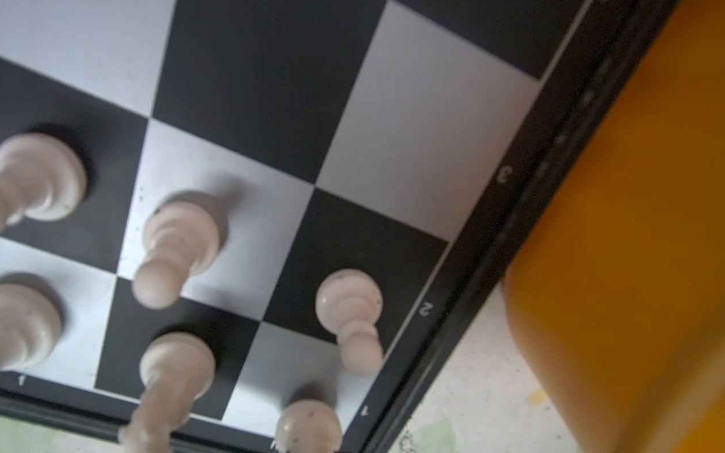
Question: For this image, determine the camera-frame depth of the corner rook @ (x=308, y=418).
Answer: 3.8 inches

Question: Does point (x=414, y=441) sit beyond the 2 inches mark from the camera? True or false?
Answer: true

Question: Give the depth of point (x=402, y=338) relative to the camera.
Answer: 4.0 inches

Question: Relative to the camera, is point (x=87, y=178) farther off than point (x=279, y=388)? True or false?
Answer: false

